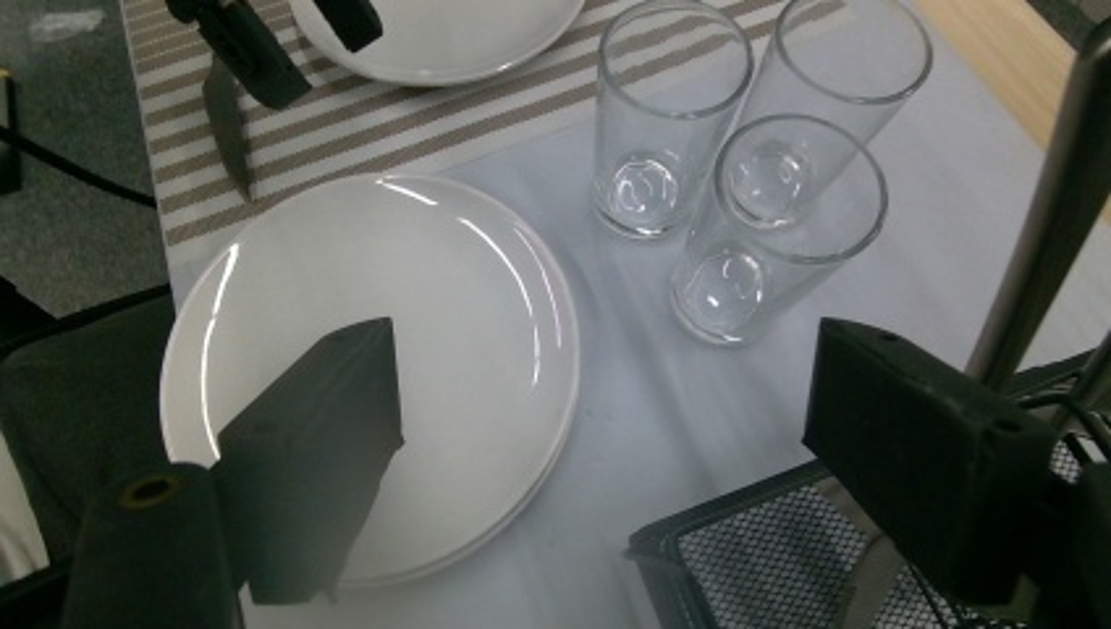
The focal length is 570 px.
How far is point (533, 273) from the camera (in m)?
0.293
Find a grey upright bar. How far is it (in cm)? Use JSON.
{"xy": [1049, 210], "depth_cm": 11.1}
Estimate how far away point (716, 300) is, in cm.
25.7
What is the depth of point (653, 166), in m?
0.254
